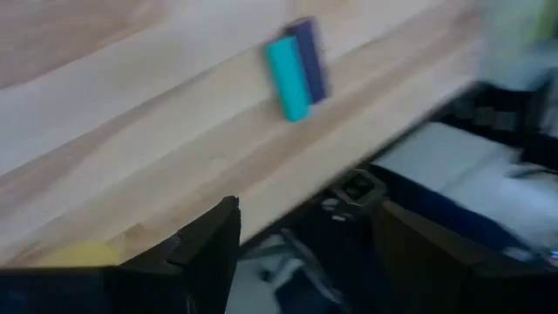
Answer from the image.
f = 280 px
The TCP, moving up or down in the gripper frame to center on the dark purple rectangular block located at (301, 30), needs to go 7.7cm up.
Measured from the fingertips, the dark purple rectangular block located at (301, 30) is 18.3cm away.
